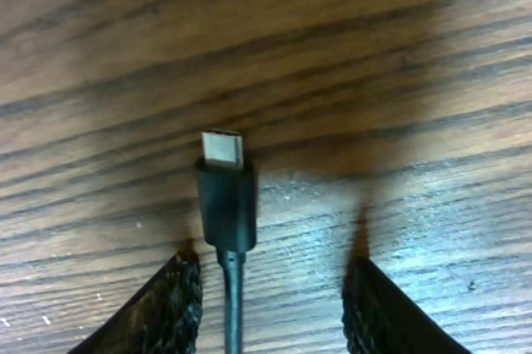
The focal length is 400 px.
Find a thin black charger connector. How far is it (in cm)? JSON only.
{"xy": [224, 169], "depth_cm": 8.1}
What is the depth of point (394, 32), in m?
0.071
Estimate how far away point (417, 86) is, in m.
0.075
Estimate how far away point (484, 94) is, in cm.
7.5
